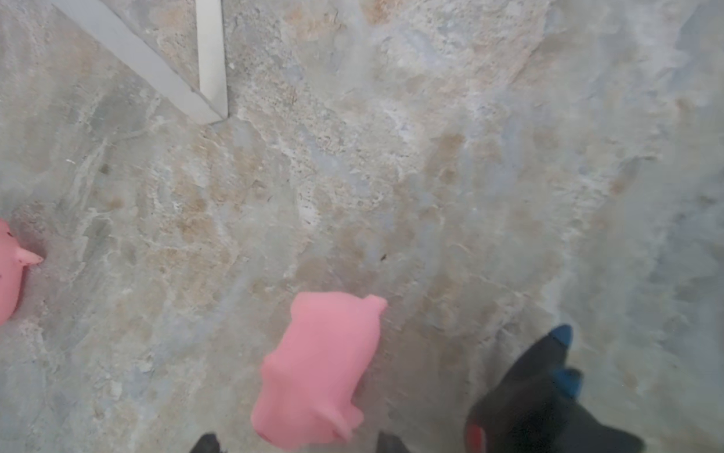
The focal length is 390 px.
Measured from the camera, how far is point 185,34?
0.168 m

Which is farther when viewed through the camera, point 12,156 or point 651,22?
point 12,156

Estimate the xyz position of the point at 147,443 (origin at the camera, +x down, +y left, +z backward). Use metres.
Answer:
(0.078, 0.083, -0.137)

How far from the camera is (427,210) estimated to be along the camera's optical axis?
5.43 inches

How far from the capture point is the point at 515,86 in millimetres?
141

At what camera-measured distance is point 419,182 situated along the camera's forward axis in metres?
0.140

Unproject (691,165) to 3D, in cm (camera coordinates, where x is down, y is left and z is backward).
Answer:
(-1.6, -9.3, -12.9)

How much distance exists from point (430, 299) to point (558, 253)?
0.040m

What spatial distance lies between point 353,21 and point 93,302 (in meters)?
0.153

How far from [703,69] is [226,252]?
16.2 centimetres

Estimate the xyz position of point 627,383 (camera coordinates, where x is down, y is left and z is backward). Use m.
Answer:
(0.041, -0.073, -0.121)

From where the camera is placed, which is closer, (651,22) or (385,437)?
(385,437)

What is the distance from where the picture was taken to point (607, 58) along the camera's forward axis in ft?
0.453

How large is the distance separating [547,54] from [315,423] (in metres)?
0.131

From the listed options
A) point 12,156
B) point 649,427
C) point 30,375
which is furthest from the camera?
point 12,156

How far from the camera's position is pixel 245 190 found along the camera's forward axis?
150 mm

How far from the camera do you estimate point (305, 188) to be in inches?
5.75

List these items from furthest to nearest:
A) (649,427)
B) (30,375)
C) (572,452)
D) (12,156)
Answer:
(12,156) → (30,375) → (649,427) → (572,452)

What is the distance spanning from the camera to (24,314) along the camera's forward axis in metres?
0.156

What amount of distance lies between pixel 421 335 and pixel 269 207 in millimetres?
70

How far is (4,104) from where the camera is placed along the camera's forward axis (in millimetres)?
180

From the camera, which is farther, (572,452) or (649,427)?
(649,427)

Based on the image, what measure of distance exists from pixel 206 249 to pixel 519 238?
112 mm
